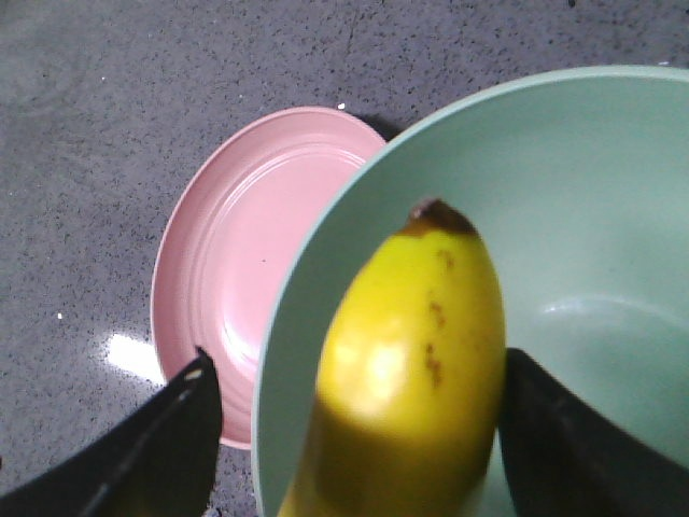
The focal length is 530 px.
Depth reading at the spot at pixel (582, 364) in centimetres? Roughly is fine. 22 cm
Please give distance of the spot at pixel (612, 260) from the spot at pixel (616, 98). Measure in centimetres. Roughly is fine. 7 cm
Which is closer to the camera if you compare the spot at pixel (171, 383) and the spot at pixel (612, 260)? the spot at pixel (171, 383)
